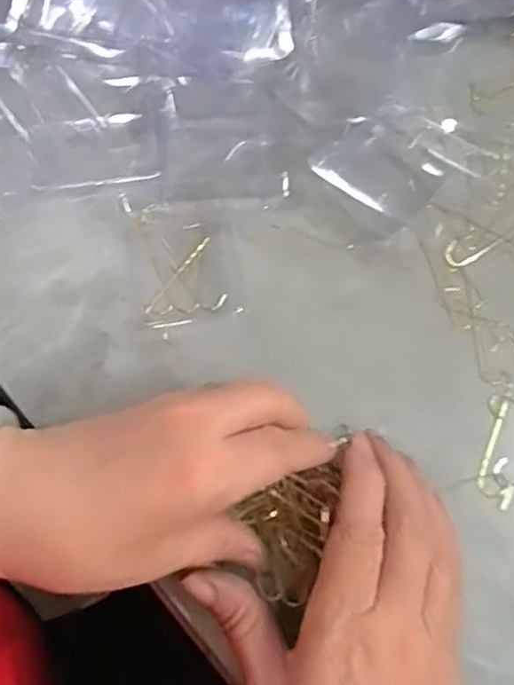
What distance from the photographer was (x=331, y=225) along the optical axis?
36.9 centimetres

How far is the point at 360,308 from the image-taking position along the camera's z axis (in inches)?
14.36

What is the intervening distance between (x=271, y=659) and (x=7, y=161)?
27.9 cm

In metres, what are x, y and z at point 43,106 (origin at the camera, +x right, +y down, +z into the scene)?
(-0.131, -0.146, 0.363)

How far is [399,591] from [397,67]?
29.4 centimetres

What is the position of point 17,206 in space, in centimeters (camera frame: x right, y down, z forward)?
(-13.8, -8.1, 35.2)

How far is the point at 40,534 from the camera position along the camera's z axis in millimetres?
254

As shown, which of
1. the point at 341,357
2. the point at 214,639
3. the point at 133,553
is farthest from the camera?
the point at 341,357

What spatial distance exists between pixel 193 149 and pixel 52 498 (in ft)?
0.685

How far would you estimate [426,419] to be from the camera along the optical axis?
13.86 inches

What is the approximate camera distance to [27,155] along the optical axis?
1.176 ft

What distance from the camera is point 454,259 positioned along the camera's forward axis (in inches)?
14.66

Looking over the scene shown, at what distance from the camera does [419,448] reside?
34.8 centimetres

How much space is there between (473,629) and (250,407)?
0.142 meters

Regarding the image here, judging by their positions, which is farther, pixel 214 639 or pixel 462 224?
pixel 462 224

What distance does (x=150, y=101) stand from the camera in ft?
1.211

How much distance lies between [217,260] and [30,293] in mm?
102

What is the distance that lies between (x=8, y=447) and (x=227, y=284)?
0.142m

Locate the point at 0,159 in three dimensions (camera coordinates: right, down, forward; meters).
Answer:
(-0.153, -0.111, 0.356)

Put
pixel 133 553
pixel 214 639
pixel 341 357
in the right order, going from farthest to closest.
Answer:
pixel 341 357 > pixel 214 639 > pixel 133 553

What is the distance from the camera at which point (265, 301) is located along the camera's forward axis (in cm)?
35.7

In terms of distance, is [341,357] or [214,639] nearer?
[214,639]
